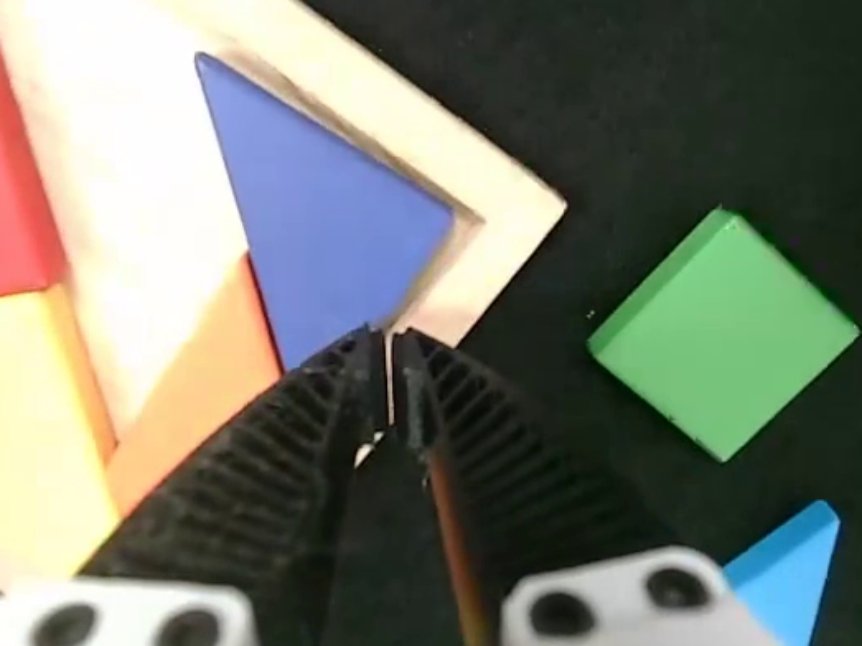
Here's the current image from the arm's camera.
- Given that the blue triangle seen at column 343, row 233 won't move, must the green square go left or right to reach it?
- left
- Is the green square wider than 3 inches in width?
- no
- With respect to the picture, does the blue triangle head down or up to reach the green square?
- down
